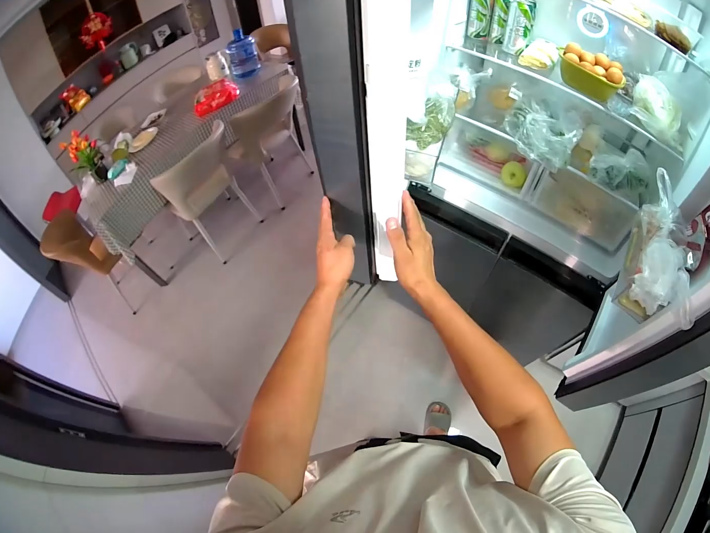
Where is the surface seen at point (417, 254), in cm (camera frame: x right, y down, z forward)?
(9.4, -1.8, 46.5)

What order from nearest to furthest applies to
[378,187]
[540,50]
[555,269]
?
[378,187] < [540,50] < [555,269]

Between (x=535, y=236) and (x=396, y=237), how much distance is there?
600mm

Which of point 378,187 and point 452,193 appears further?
point 452,193

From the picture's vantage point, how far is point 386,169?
0.478m

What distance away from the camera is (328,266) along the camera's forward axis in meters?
0.501

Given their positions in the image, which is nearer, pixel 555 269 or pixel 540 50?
pixel 540 50

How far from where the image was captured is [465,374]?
0.418m

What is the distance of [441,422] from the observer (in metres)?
1.275

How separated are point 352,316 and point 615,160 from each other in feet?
4.444

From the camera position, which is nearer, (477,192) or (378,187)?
(378,187)

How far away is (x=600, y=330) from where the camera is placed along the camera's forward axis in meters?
0.588

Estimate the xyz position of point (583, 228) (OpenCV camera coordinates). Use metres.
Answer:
(0.662, -0.111, 0.730)

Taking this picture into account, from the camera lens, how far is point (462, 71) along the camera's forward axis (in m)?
0.711

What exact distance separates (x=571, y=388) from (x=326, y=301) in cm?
58.3

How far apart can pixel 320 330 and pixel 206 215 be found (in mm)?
2016

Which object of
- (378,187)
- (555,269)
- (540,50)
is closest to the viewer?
(378,187)

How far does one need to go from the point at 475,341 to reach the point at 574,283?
2.071ft

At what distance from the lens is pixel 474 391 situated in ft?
1.326

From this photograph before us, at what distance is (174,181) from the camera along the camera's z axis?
1.347 m

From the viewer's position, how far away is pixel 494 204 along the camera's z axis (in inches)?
34.23

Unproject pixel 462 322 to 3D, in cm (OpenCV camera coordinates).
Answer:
(15.2, 8.1, 42.5)

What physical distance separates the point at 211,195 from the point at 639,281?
5.822ft
